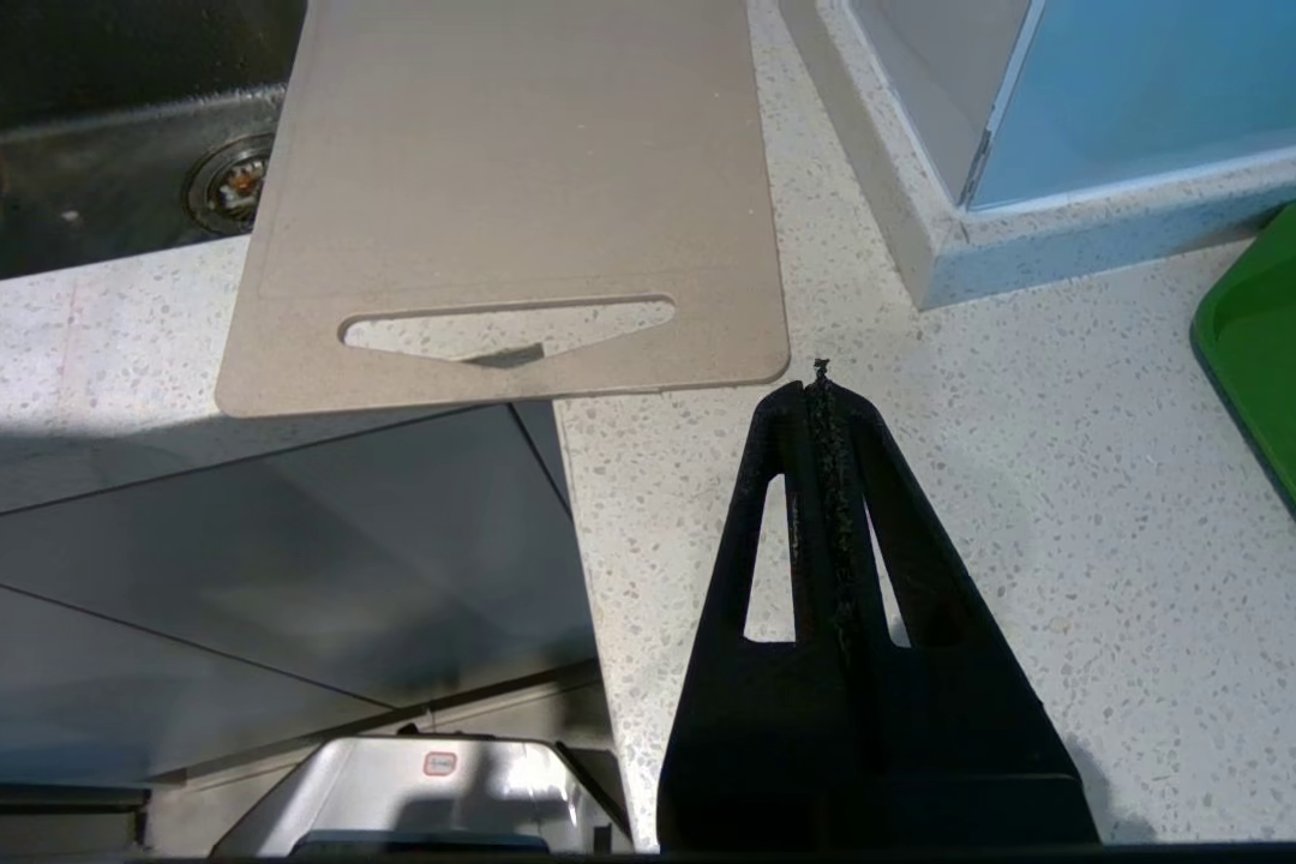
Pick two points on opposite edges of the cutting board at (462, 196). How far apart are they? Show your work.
Real size ≈ 25.2 cm
Edges: (259, 210), (766, 177)
Size in the image = √((766 - 259)² + (210 - 177)²) = 508 px
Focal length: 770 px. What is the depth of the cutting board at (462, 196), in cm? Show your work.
Depth = focal length × real size / size in the image = 770 × 25.2 / 508 = 38.2 cm
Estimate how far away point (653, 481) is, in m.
0.320
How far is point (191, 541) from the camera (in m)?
0.457
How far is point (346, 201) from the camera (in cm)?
38.2
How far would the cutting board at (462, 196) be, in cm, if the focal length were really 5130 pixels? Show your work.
Depth = focal length × real size / size in the image = 5130 × 25.2 / 508 = 254.5 cm
